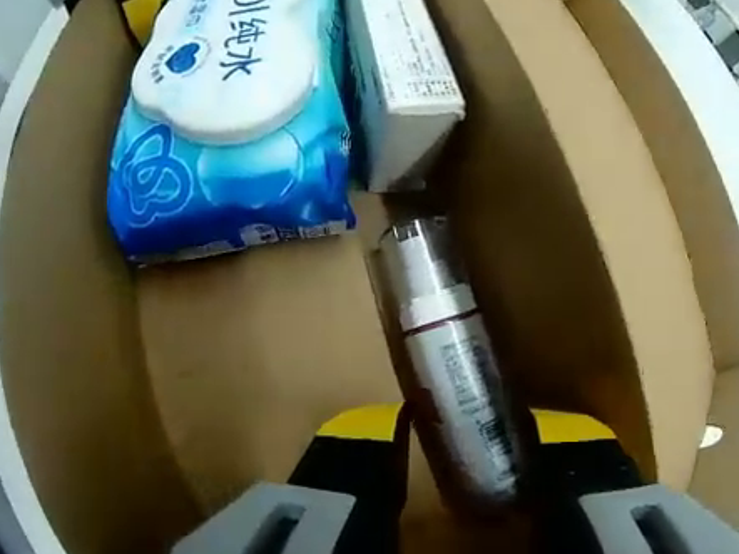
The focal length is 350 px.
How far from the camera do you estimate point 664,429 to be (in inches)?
2.61

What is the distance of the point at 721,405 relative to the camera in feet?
0.331

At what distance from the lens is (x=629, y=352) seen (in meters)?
0.066

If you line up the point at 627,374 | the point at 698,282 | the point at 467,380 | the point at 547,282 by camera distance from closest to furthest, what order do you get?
the point at 627,374
the point at 547,282
the point at 467,380
the point at 698,282

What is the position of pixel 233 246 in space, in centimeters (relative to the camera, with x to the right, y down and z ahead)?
(-5.3, -1.0, 12.8)

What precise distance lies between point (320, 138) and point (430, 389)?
94mm

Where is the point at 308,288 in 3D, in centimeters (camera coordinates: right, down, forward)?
(-2.5, 0.5, 14.4)

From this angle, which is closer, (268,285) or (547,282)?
(547,282)

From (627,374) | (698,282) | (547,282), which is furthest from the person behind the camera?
(698,282)

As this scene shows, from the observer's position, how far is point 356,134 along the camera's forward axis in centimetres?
13.5

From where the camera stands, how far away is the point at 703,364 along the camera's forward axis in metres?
0.113

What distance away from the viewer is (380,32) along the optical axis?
0.340 feet

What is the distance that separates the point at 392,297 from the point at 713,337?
0.630 feet

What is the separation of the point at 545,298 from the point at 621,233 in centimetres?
2.9

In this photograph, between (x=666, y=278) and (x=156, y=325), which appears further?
(x=156, y=325)

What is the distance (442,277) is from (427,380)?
0.039 meters

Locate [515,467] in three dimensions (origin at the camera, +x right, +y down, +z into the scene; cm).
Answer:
(5.0, 7.3, 11.0)

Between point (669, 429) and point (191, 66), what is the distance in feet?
0.628

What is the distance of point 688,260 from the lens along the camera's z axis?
0.464 ft

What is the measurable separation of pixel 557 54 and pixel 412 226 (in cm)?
9.1

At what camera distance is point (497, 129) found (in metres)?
0.094

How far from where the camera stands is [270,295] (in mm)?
141

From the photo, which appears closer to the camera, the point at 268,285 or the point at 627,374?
the point at 627,374
